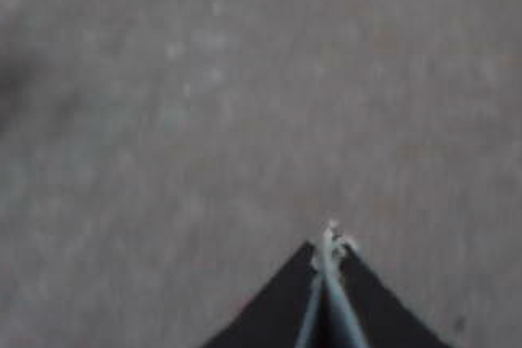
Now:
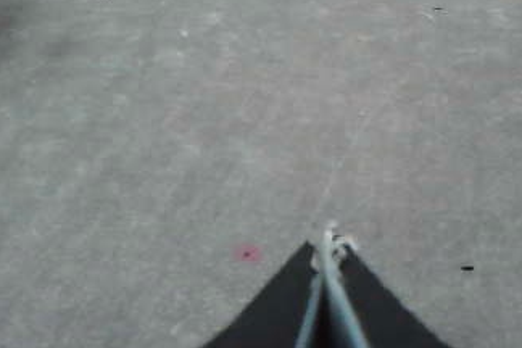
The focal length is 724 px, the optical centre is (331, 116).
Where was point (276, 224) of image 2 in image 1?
hidden
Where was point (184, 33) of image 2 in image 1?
[187, 91]
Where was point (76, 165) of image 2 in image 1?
[83, 222]
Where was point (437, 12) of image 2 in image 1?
[430, 69]
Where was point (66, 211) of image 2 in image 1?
[74, 268]
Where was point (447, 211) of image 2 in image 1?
[439, 266]
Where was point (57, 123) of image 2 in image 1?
[65, 180]
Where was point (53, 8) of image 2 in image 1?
[62, 67]
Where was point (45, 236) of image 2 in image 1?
[54, 292]
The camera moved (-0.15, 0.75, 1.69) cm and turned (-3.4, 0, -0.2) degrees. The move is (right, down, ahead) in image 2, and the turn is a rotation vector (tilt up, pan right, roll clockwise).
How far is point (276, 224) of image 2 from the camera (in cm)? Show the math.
Match in image 1: hidden, so can't triangulate
Depth by eye: about 30.8 cm
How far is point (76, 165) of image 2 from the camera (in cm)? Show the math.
Match in image 1: (83, 222)
Lens distortion: small
Without the rotation = (83, 222) rotated by (3.4, 0, 0.2) degrees = (84, 178)
Shift in y = 178 - 165 = 13 px
Pixels from centre = 178 - 116 = 62 px
Depth = (focal length * move down - pixels from centre * move ahead) / shift = (724 * 0.75 - 62 * 1.69) / 13 = (543 - 104.78) / 13 = 438.22 / 13 = 33.7 cm
